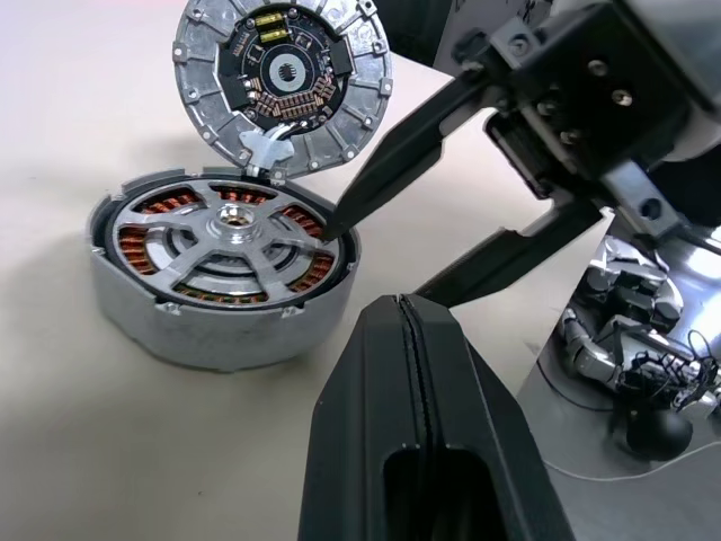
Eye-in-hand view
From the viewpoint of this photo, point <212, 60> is 15.9cm away.
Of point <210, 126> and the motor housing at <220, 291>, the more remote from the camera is point <210, 126>.
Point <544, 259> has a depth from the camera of 14.0cm.
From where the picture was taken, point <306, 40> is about 16.1cm away.
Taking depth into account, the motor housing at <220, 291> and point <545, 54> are 11.7cm apart.
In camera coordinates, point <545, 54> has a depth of 11.9cm.
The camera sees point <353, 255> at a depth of 16.6cm.
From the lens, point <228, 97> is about 16.5cm away.
